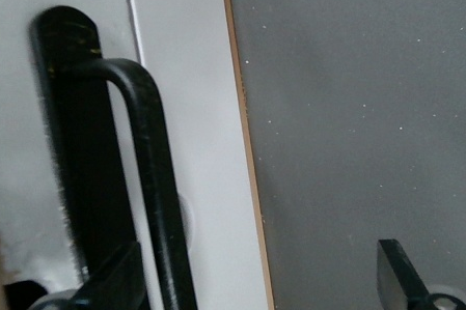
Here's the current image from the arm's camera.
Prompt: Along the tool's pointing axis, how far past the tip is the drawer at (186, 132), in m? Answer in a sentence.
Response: In the pointing direction, the distance still to close between the jaws and the drawer at (186, 132) is 0.057 m.

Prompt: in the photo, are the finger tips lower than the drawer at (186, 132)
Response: Yes.

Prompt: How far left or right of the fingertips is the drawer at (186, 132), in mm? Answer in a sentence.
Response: The TCP must translate sideways to align with the drawer at (186, 132), by 44 mm to the left.

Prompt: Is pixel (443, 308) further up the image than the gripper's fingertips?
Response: No.

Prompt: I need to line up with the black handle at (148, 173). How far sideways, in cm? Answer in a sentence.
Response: The sideways correction needed to align the end effector with the black handle at (148, 173) is 3.8 cm to the left.

